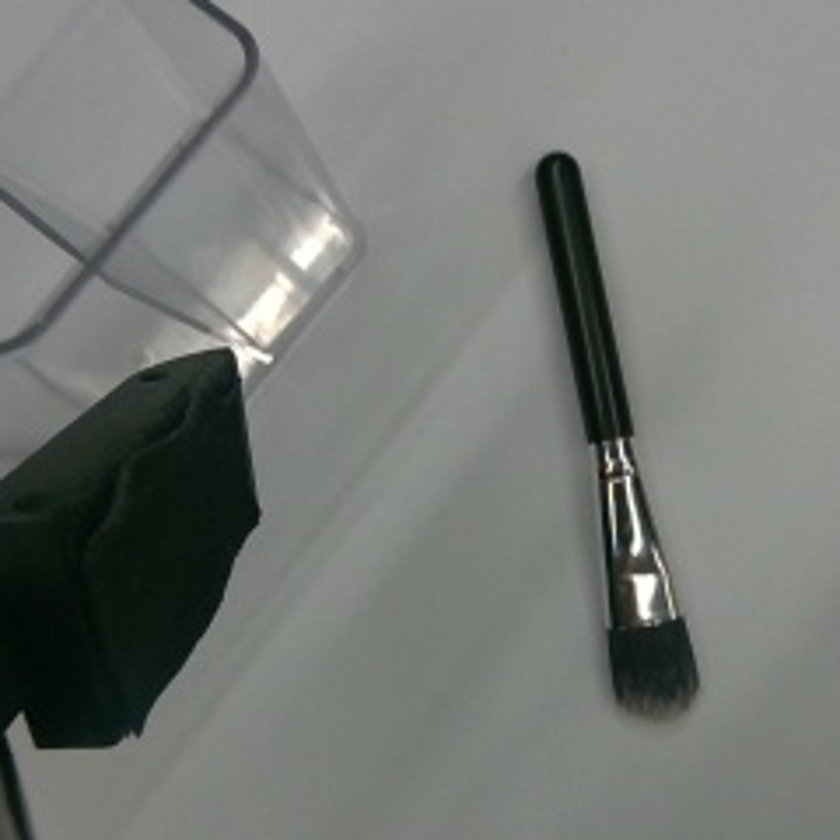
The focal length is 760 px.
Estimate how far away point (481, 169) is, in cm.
20.4
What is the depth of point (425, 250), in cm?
20.2
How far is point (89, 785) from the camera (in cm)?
19.0
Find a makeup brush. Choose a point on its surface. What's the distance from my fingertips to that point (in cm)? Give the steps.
Where the fingertips would meet: at (544, 387), depth ≈ 10.8 cm
Makeup brush: at (614, 456), depth ≈ 19.2 cm
Forward = object depth - fingertip depth = 19.2 - 10.8 = 8.4 cm
Right of the fingertips ≈ 2.1 cm
Down from the fingertips ≈ 1.4 cm
Straight-line distance = sqrt(forward^2 + right^2 + down^2) = sqrt(8.4^2 + 2.1^2 + 1.4^2) = 8.8 cm
